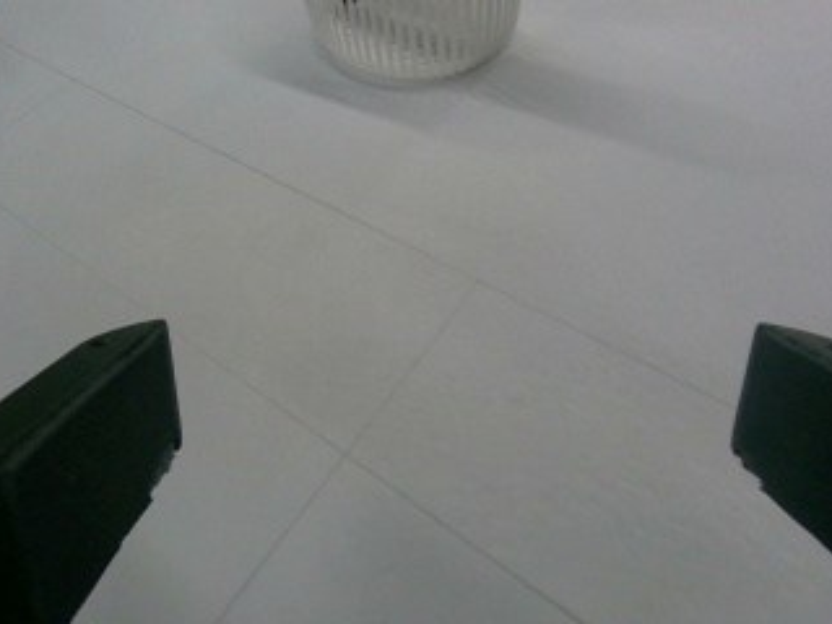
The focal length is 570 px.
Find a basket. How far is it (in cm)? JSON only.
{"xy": [414, 37], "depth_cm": 29.1}
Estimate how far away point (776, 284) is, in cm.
22.8
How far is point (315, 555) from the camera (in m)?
0.193
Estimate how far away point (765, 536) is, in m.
0.181
